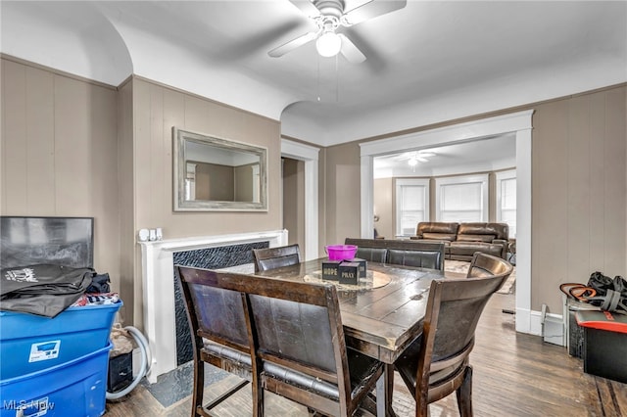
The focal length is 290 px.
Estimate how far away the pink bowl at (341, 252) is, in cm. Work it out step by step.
Opposite edges: (326, 252), (356, 252)
Physical span ~ 21.3 cm
Span in pixels = 356 - 326 = 30 px
Depth = focal length * physical span / span in pixels = 290 * 21.3 / 30 = 205.9 cm
